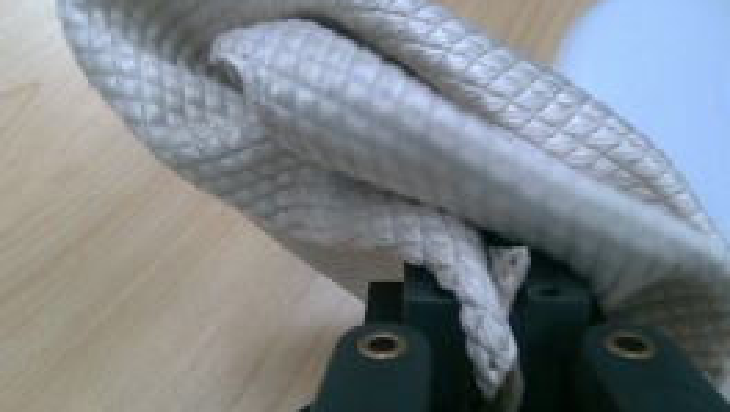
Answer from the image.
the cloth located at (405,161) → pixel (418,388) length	28 mm
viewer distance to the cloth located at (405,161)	75 mm
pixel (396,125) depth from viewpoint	73 mm
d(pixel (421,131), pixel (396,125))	3 mm
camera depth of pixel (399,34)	77 mm
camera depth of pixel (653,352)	65 mm
